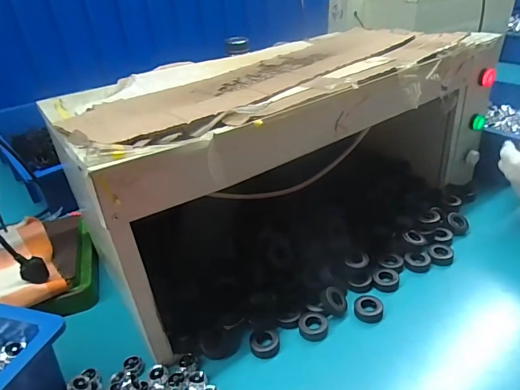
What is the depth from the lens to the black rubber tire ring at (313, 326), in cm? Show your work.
Edge pixels: (298, 326), (328, 326)
Actual size across the line of sight ≈ 3.8 cm
Size in the image = 328 − 298 = 30 px
Focal length ≈ 390 px
Depth = focal length × actual size / size in the image = 390 × 3.8 / 30 = 49.4 cm
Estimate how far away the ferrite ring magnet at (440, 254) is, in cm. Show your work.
Edge pixels: (428, 252), (454, 253)
Actual size across the line of sight ≈ 4.0 cm
Size in the image = √((454 − 428)² + (253 − 252)²) = 26 px
Depth = focal length × actual size / size in the image = 390 × 4.0 / 26 = 60.0 cm
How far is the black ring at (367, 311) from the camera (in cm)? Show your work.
Edge pixels: (353, 309), (383, 309)
Actual size across the line of sight ≈ 3.9 cm
Size in the image = 383 − 353 = 30 px
Depth = focal length × actual size / size in the image = 390 × 3.9 / 30 = 50.7 cm
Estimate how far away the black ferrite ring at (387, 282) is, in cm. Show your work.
Edge pixels: (373, 280), (399, 280)
Actual size across the line of sight ≈ 3.8 cm
Size in the image = 399 − 373 = 26 px
Depth = focal length × actual size / size in the image = 390 × 3.8 / 26 = 57.0 cm
